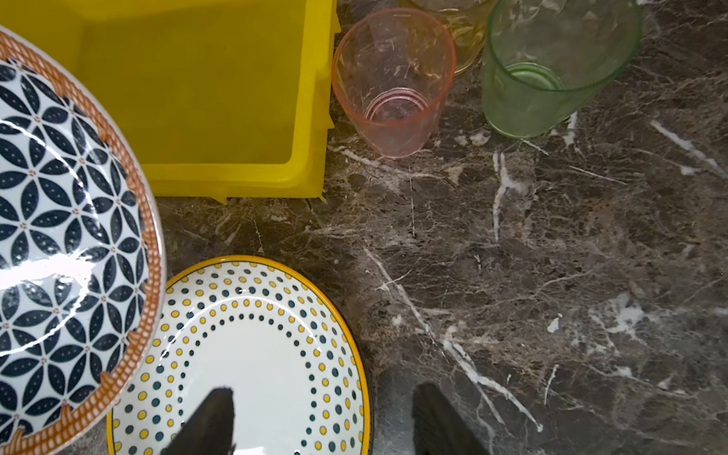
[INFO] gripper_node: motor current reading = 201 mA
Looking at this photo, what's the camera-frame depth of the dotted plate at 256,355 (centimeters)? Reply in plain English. Looks like 28.8 centimeters.
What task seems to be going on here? The gripper seems to be handling or sorting dishes on a countertop.
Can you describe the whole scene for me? Patterned dishes, a yellow plastic container and several tinted cups sit on or above a dark brown marbled surface with pale veins. One dish has a dark leaf-like pattern with an orange rim, and another has yellow and dark dots with a yellow rim. Two dark, blurry gripper fingers show at the bottom edge.
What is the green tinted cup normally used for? It is normally used for holding drinks.
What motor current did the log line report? The log line reported a motor current of 201 mA.
